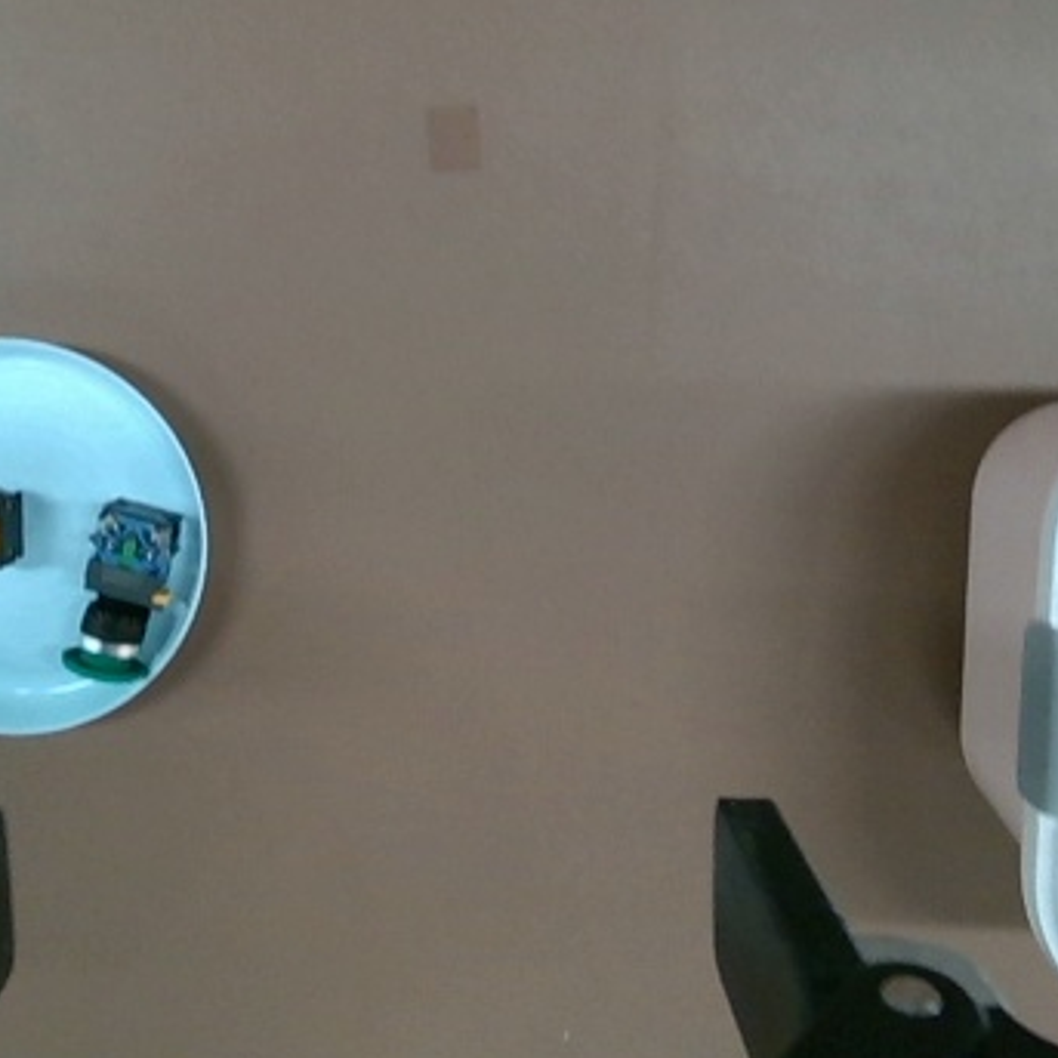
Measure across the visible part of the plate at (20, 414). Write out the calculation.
Physical span: about 18.3 cm
Opposite edges: (9, 340), (9, 732)
Span in pixels = 732 - 340 = 392 px
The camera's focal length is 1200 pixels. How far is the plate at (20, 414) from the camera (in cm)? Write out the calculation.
Depth = focal length * physical span / span in pixels = 1200 * 18.3 / 392 = 56.0 cm
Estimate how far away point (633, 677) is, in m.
0.56
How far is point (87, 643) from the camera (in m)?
0.54
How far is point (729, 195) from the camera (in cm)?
54.5
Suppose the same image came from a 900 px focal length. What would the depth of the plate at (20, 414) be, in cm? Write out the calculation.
Depth = focal length * physical span / span in pixels = 900 * 18.3 / 392 = 42.0 cm
